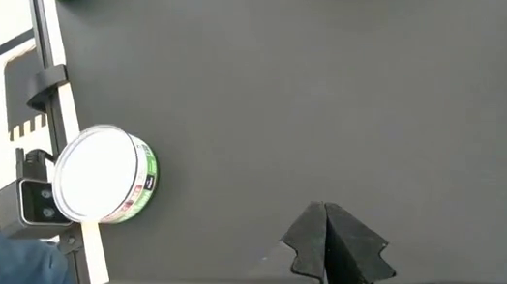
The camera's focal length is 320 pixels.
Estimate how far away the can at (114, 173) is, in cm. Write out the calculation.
Physical span ≈ 8.8 cm
Edge pixels: (54, 173), (157, 173)
Span in the image = 157 − 54 = 103 px
Distance = focal length × physical span ÷ span in the image = 320 × 8.8 ÷ 103 = 27.3 cm
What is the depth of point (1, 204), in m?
0.258
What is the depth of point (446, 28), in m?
0.264
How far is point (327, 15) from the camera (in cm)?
29.3
